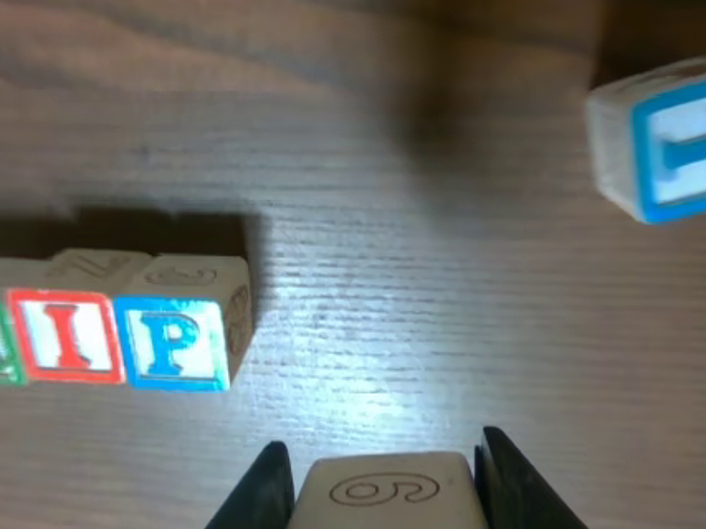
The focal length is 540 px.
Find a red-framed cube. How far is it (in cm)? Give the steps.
Pixel: (62, 319)
Endpoints: (17, 337), (118, 337)
Apparent span = 118 - 17 = 101 px
Physical span ≈ 2.9 cm
Depth = focal length × physical span / apparent span = 540 × 2.9 / 101 = 15.5 cm
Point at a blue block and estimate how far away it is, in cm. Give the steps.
Pixel: (171, 328)
Endpoints: (121, 343), (225, 343)
Apparent span = 225 - 121 = 104 px
Physical span ≈ 2.9 cm
Depth = focal length × physical span / apparent span = 540 × 2.9 / 104 = 15.1 cm
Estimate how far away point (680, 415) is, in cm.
18.6
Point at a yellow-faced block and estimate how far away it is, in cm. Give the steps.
Pixel: (387, 519)
Endpoints: (291, 519), (483, 519)
Apparent span = 483 - 291 = 192 px
Physical span ≈ 2.8 cm
Depth = focal length × physical span / apparent span = 540 × 2.8 / 192 = 7.9 cm
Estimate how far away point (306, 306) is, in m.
0.176
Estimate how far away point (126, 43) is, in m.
0.145
